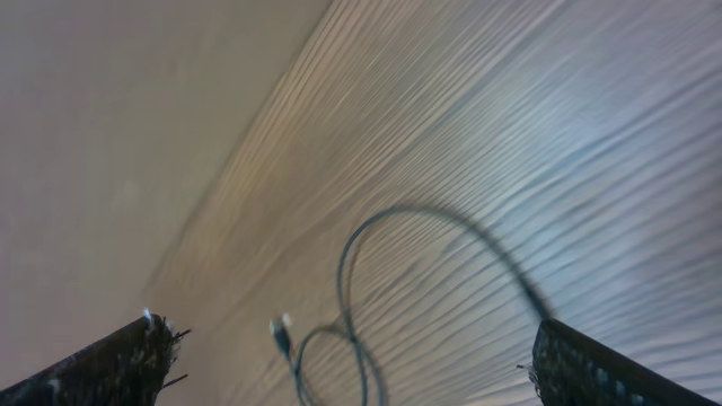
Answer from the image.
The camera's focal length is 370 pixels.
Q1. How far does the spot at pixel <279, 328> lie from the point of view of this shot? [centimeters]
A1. It's roughly 47.5 centimeters from the lens.

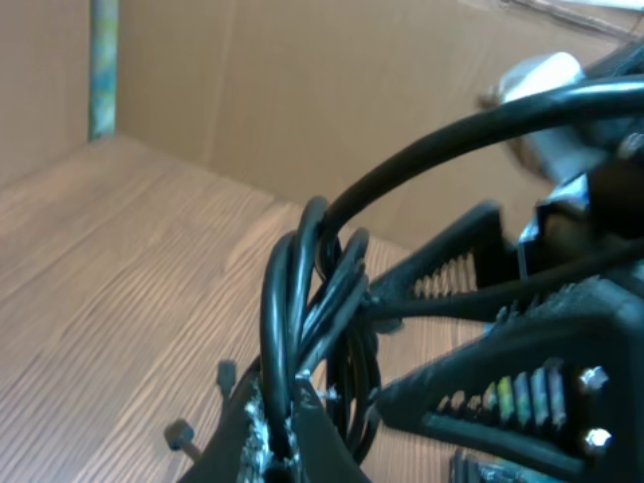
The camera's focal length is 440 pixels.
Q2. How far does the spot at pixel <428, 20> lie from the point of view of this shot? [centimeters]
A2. It's roughly 65.3 centimeters from the lens.

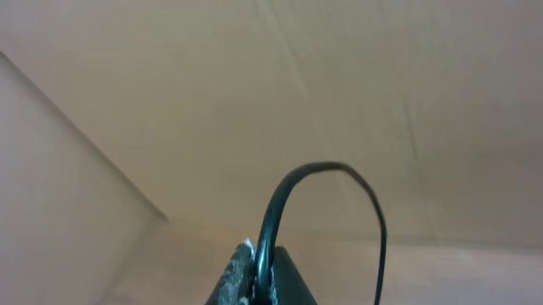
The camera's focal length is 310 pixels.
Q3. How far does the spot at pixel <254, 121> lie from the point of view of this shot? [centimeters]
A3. It's roughly 56.8 centimeters from the lens.

